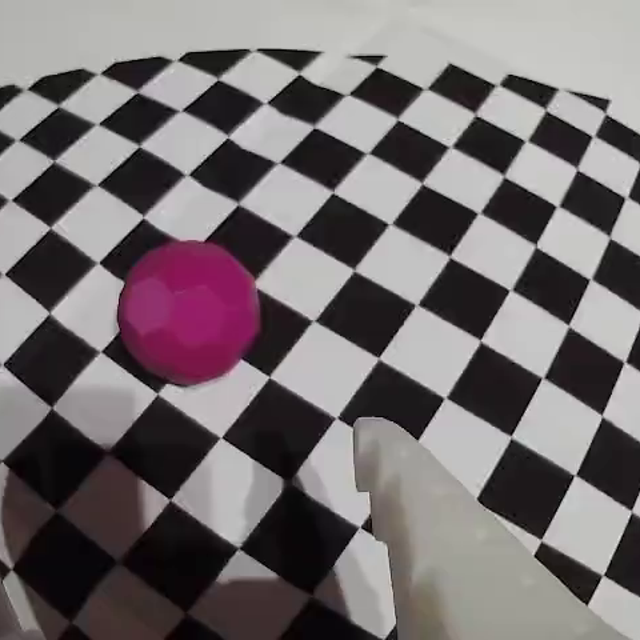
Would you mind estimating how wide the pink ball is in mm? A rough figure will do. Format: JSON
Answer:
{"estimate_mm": 34}
